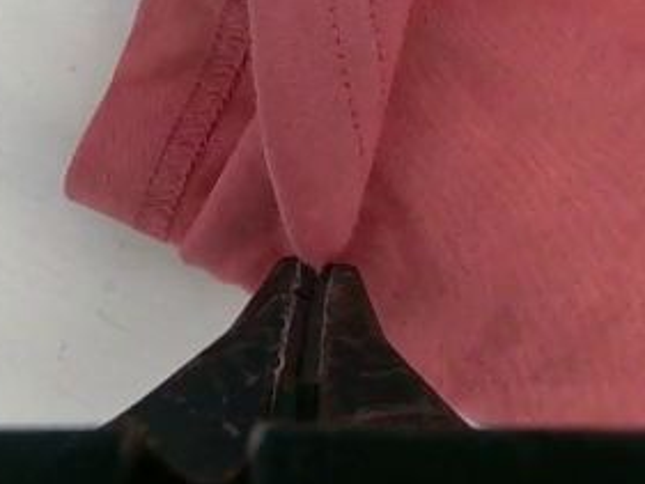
Compare the depth of the point at 453,377 and the point at 350,469. Which is farther? Answer in a sentence.
Comparing the point at 350,469 and the point at 453,377, the more distant object is the point at 453,377.
In three-dimensional space, how far apart are the point at 453,377 and the point at 127,352? Answer in a sentence.
The direct distance between the point at 453,377 and the point at 127,352 works out to 6.7 centimetres.
Range to the point at 115,166? Answer in a sentence.
From the look of it, the point at 115,166 is 16.0 centimetres from the camera.
Depth to the point at 267,246, please. Answer in a sentence.
The estimated depth of the point at 267,246 from the camera is 15.5 centimetres.
Does the point at 462,104 or the point at 127,352 sit farther from the camera? Answer in a sentence.
Looking at the point at 462,104 and the point at 127,352, the one further back is the point at 127,352.
The point at 301,269 is how far from the camera? Answer in a sentence.
From the viewpoint of this photo, the point at 301,269 is 13.9 centimetres away.
From the point at 267,246, how far is the point at 301,269? Answer in a sentence.
Between the point at 267,246 and the point at 301,269, the distance is 1.8 centimetres.
